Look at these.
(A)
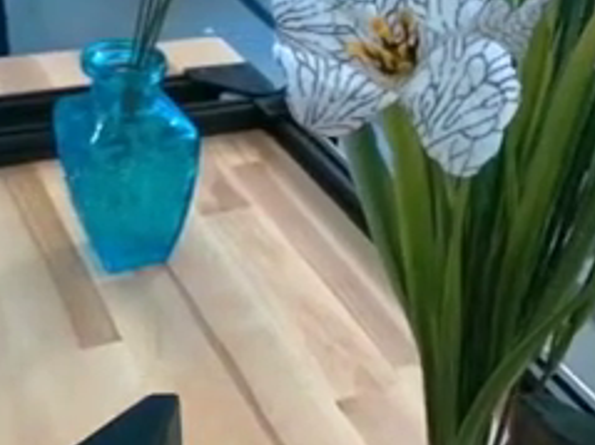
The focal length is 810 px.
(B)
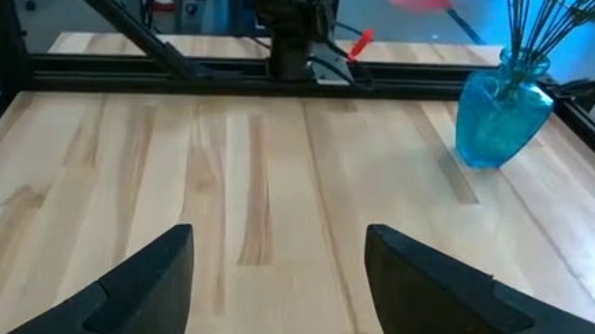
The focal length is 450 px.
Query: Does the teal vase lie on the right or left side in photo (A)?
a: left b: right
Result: a
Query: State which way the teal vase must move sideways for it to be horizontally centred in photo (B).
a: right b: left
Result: b
